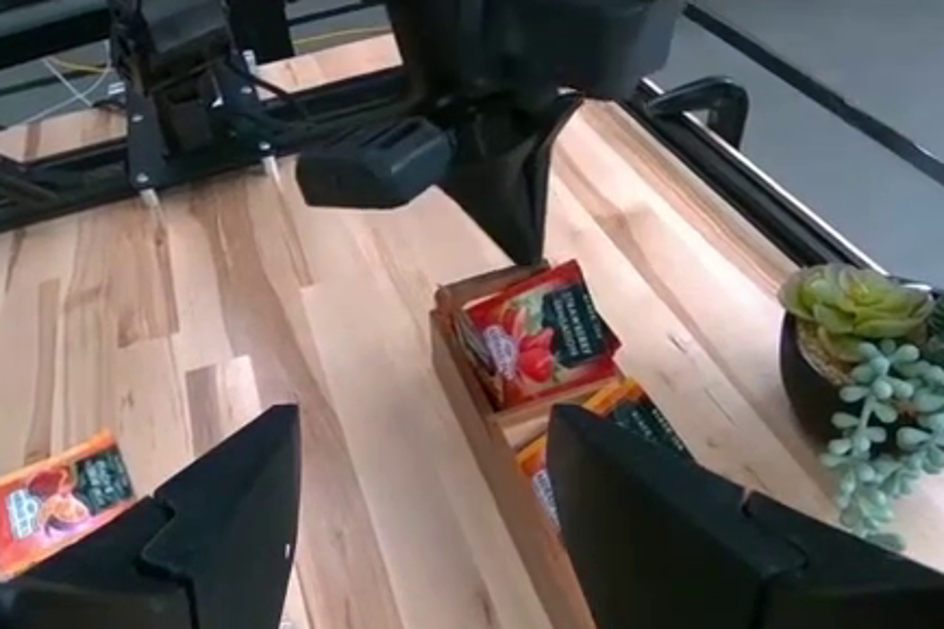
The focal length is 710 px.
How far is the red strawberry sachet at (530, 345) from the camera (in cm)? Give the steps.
Physical size ≈ 6.3 cm
Opposite edges: (477, 369), (596, 316)
Size in the image = √((596 - 477)² + (369 - 316)²) = 130 px
Distance = focal length · physical size / size in the image = 710 · 6.3 / 130 = 34.4 cm
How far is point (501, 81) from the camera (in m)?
0.270
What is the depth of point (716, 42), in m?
2.414
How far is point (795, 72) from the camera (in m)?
2.208
